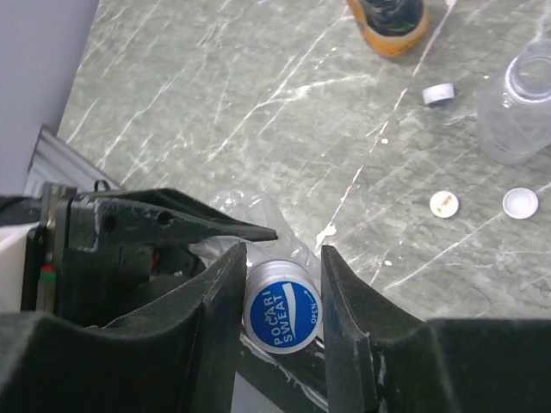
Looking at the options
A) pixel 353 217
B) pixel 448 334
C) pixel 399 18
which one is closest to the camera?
pixel 448 334

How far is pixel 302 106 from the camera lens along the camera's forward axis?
0.47 m

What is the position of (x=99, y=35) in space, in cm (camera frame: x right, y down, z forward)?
(-28.3, -27.6, 61.4)

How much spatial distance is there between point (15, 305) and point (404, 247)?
370 mm

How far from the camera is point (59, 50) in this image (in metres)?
0.63

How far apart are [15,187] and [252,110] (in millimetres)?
492

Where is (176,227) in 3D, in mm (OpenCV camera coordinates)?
(-51, 11, 196)

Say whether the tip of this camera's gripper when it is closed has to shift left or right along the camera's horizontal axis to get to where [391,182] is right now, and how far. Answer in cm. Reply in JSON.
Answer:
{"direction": "right", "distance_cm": 13.1}

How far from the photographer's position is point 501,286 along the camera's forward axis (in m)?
0.38

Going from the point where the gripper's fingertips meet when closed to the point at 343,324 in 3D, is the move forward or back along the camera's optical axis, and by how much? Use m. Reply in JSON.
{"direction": "back", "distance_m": 0.079}

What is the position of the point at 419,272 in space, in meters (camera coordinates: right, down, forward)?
(0.165, 0.075, 0.418)

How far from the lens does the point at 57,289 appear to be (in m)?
0.16

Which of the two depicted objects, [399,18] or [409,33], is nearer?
[399,18]

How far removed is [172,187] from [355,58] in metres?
0.32

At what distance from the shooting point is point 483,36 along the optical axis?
373mm

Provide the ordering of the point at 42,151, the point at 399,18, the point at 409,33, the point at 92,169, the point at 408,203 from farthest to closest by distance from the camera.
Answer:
the point at 42,151 > the point at 92,169 > the point at 408,203 > the point at 409,33 > the point at 399,18

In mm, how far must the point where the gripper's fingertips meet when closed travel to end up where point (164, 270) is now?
126

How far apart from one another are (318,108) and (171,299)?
40.3 cm

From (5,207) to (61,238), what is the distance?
62 millimetres

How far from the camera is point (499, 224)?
14.90 inches

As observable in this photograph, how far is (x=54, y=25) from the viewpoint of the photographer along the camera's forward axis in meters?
0.60

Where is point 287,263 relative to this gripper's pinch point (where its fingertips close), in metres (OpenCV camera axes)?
(0.002, 0.003, -0.010)

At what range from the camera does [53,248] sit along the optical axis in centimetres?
16.0

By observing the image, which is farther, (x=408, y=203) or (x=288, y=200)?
(x=288, y=200)

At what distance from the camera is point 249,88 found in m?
0.50

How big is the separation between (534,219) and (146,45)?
565mm
